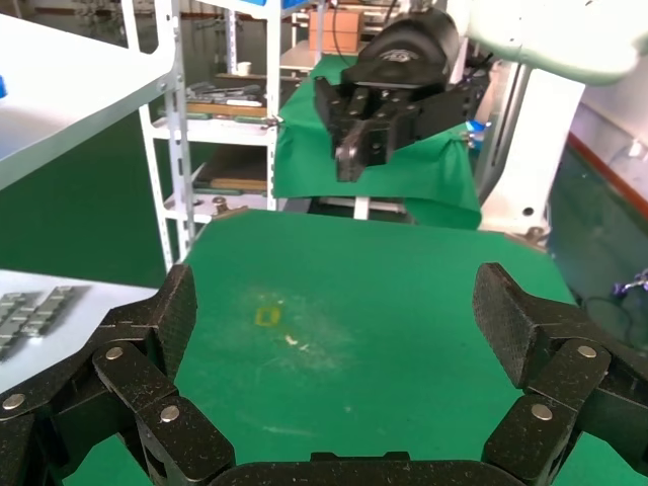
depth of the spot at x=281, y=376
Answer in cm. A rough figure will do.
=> 51 cm.
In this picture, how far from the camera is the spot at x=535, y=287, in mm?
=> 698 mm.
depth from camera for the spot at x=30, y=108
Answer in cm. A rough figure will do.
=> 41 cm.
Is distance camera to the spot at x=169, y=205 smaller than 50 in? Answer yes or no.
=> No.
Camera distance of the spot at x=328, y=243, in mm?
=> 761 mm.
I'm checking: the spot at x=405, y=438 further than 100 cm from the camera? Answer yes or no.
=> No.
